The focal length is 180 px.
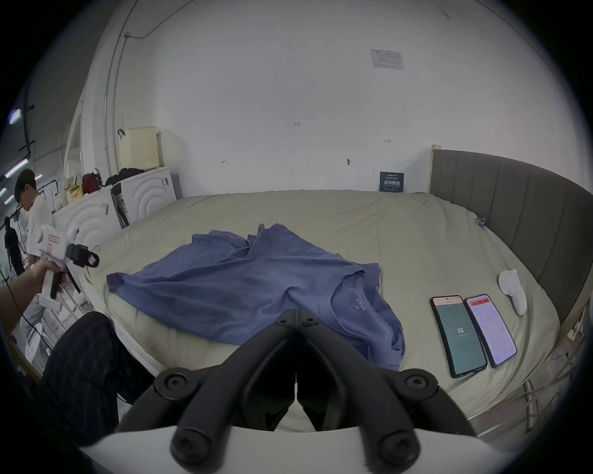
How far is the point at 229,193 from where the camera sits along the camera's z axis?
1.281 meters

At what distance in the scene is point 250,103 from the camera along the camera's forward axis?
40.36 inches

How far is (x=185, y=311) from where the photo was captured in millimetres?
236

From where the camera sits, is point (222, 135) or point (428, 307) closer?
point (428, 307)

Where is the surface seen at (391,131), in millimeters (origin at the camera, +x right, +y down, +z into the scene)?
(624, -697, 914)

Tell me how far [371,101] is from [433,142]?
0.510m

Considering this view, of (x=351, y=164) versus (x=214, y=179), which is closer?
(x=351, y=164)

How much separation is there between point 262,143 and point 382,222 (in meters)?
1.030

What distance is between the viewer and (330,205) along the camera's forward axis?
0.772m

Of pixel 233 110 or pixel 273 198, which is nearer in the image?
pixel 273 198

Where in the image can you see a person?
[31, 205]

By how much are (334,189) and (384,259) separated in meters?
0.800

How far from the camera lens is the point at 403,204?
0.710 m

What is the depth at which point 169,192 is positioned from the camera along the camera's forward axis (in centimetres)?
134.0

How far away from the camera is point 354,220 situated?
1.937 feet

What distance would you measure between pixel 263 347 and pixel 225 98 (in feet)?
5.258

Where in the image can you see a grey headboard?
[513, 218]

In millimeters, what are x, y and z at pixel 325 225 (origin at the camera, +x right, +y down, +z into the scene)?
(97, -39, 575)

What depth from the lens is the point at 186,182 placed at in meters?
1.470
